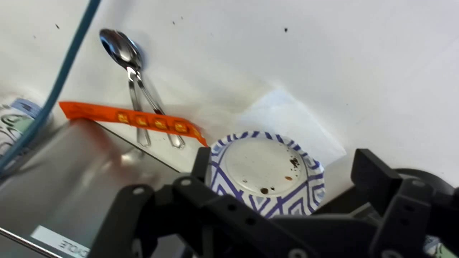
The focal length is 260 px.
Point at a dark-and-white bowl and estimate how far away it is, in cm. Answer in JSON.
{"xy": [256, 161], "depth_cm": 35.2}
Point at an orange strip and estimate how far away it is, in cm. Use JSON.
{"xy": [91, 111], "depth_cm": 35.8}
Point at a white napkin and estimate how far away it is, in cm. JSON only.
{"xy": [287, 114], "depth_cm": 30.5}
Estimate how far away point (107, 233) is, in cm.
8.5
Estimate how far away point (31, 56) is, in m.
0.333
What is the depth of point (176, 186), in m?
0.112
